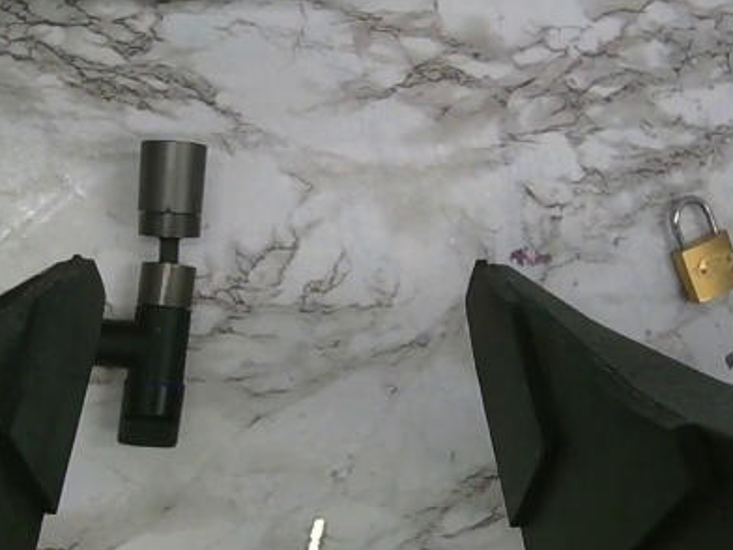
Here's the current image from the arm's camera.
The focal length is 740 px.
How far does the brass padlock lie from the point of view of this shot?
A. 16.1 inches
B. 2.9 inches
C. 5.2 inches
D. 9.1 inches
A
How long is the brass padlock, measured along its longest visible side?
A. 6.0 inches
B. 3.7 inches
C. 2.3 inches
C
